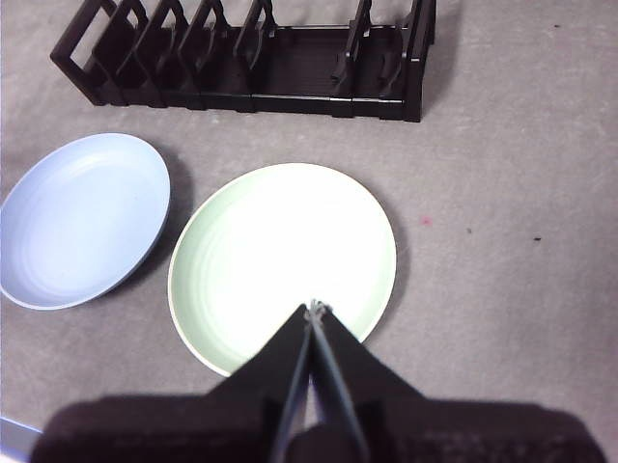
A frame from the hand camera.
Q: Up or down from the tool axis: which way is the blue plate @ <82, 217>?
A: Down.
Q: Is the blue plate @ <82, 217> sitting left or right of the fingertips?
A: Left.
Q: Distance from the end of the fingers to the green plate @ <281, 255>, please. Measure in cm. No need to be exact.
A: ~28 cm.
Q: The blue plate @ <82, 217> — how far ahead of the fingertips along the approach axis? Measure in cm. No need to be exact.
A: ~33 cm.
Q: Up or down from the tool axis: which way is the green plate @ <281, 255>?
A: Down.
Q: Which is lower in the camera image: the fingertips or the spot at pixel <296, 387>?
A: The spot at pixel <296, 387>.
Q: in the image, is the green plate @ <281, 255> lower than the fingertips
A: No.
